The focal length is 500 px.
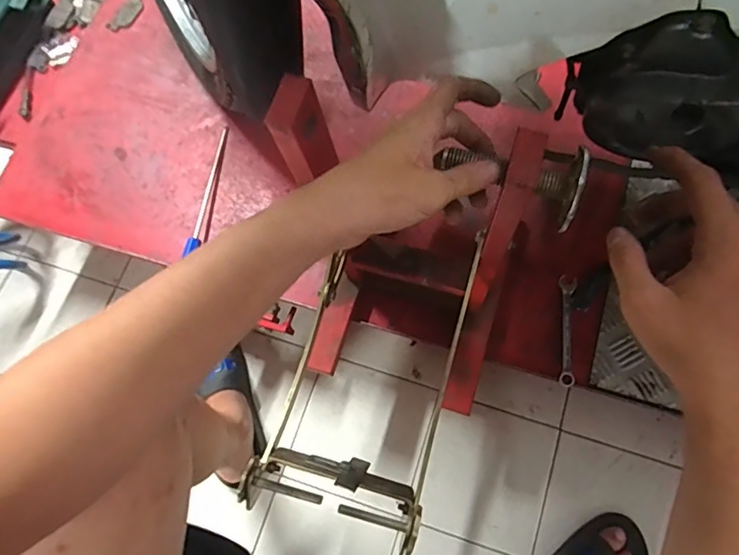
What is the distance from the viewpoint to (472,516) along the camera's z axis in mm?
753

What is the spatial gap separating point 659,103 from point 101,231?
2.394 feet

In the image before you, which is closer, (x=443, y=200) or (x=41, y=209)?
(x=443, y=200)

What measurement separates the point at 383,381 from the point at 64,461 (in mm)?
597

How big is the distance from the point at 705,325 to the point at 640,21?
0.771ft

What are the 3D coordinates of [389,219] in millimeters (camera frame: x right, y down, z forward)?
(12, -34, 295)

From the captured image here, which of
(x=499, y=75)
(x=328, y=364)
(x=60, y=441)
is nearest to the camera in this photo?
(x=60, y=441)

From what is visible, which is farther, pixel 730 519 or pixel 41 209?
pixel 41 209

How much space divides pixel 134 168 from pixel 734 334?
0.781 m

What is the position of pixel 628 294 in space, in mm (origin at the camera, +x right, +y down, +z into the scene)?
(146, 10, 271)

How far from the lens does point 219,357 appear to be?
0.304 m

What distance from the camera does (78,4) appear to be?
86.9cm

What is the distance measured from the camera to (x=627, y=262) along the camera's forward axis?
27.8 centimetres

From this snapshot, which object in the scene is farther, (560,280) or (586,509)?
(586,509)

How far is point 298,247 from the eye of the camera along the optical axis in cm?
28.9

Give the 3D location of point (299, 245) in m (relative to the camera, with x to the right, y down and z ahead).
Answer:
(-0.039, -0.018, 0.289)

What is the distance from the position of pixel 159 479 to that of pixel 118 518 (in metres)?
0.031

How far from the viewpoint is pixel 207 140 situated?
77.8cm

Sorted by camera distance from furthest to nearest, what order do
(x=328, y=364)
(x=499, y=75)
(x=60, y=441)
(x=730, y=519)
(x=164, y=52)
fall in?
(x=164, y=52)
(x=328, y=364)
(x=499, y=75)
(x=60, y=441)
(x=730, y=519)

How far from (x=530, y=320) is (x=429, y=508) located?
34.1cm

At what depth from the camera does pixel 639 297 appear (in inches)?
10.44

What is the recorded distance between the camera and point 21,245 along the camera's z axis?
3.115 ft

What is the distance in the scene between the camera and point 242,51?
1.561 feet
